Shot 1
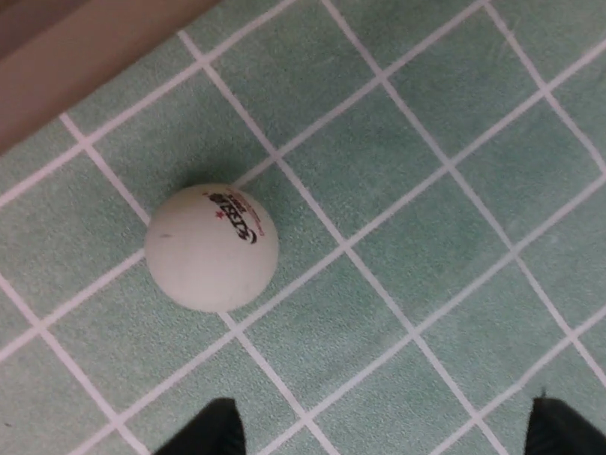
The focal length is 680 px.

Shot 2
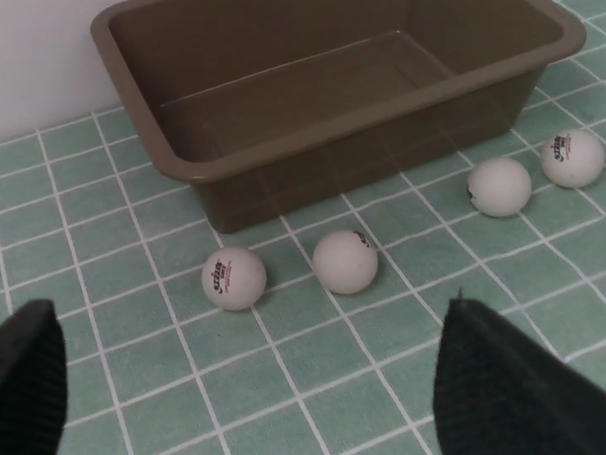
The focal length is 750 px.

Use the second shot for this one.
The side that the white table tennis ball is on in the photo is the right.
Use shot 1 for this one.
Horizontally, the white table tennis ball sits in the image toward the left.
